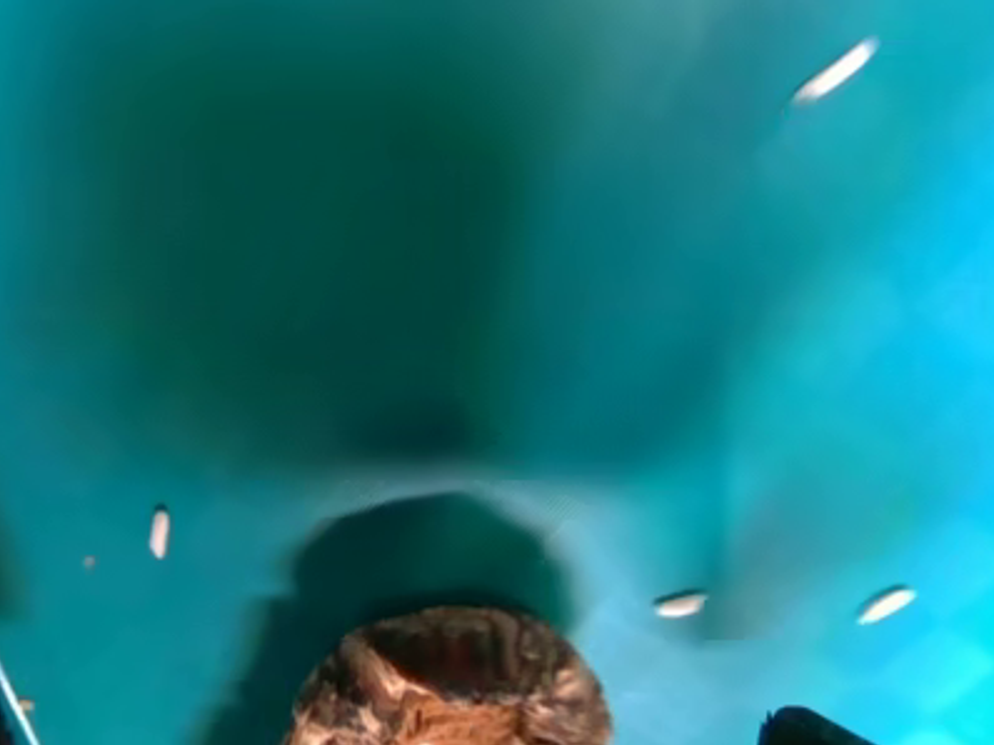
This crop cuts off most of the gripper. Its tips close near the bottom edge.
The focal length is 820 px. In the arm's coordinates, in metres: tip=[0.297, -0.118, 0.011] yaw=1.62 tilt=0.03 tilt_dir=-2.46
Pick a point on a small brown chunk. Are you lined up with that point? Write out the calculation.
Small brown chunk: at (448, 713)
Going straight down, the gripper lands at: (380, 729)
Gap right in the picture ~ 0.008 m
Gap up in the picture ~ 0.001 m
Picture right, in the arm's axes = (cos(yaw), sin(yaw)) = (cos(1.62), sin(1.62)) = (-0.049, 0.999)
Picture up, in the arm's axes = (-sin(yaw), cos(yaw)) = (-0.999, -0.049)
Move = gap right * picture right + gap up * picture up = 0.008 * (-0.049, 0.999) + 0.001 * (-0.999, -0.049) = (-0.001, 0.008) m
Target = tip + move = (0.297, -0.118) + (-0.001, 0.008) = (0.296, -0.110) m
Length of the move = sqrt((-0.001)**2 + 0.008**2) = 0.008 m
Lined up (within 0.02 m)? 0.008 < 0.02, so yes
